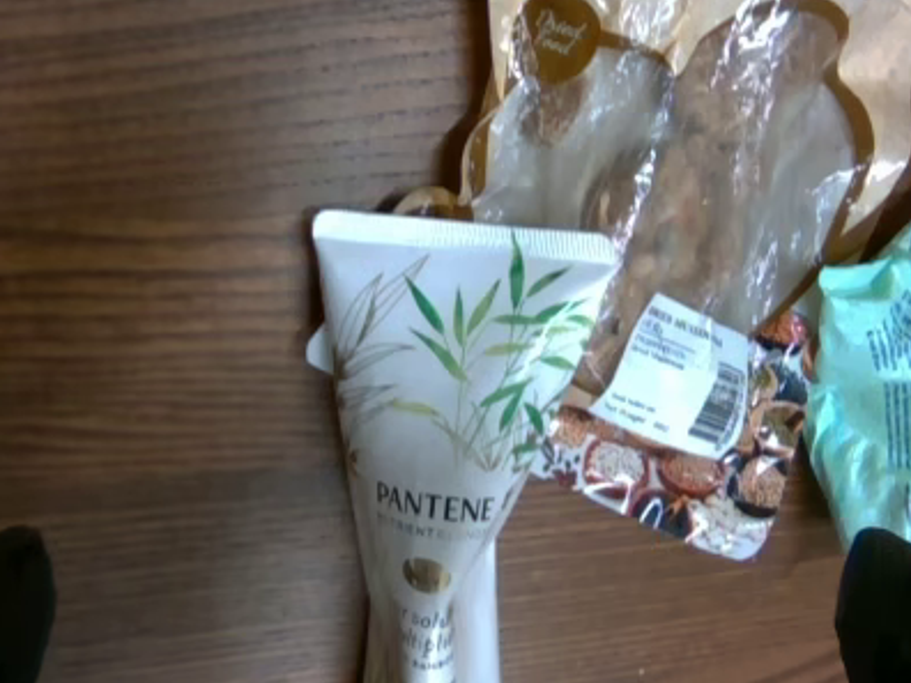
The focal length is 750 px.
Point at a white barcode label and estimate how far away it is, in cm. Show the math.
Pixel: (672, 398)
Endpoints: (656, 440), (714, 323)
Span in pixels = √((714 - 656)² + (440 - 323)²) = 131 px
Physical span ≈ 3.8 cm
Distance from the camera = focal length · physical span / span in pixels = 750 · 3.8 / 131 = 21.8 cm
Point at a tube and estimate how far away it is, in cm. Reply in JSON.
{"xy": [458, 297], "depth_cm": 20.0}
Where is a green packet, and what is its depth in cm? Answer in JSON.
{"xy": [902, 398], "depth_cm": 23.9}
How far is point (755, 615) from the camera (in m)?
0.278
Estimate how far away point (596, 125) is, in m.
0.205
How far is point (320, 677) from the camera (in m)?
0.240
